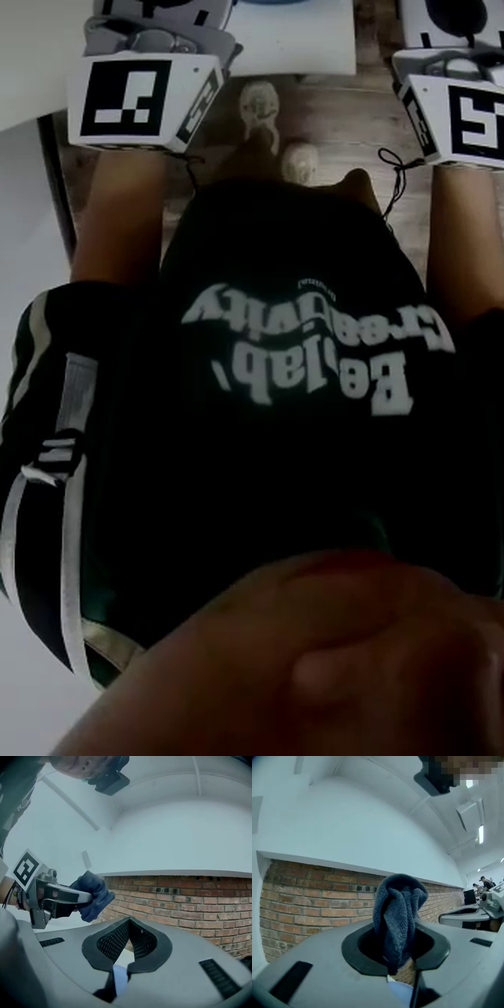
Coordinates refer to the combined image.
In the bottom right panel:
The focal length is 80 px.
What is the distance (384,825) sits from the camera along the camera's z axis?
2.444ft

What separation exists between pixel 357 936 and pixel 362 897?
55.1 centimetres

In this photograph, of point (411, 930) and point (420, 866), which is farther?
point (420, 866)

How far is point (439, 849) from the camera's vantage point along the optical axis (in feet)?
5.204

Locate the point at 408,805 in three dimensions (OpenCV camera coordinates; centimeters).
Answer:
(58.3, -168.7, 123.7)

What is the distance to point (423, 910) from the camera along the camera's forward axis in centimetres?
85.8

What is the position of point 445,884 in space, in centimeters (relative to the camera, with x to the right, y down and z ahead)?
(125.4, 5.8, 117.5)

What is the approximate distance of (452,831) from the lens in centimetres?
158.7

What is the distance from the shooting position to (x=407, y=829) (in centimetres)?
99.1

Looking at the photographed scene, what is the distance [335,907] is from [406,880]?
21.44 inches

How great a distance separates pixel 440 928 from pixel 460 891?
3731 millimetres

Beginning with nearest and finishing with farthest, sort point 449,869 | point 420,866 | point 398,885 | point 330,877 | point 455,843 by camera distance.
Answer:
1. point 398,885
2. point 330,877
3. point 420,866
4. point 449,869
5. point 455,843

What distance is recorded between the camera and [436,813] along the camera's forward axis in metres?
1.224

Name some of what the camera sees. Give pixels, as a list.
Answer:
- dark blue cloth (398, 908)

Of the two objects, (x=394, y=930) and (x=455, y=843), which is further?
(x=455, y=843)

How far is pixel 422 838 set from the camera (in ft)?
3.866

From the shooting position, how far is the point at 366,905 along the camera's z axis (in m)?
0.599

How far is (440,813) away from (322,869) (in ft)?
8.478
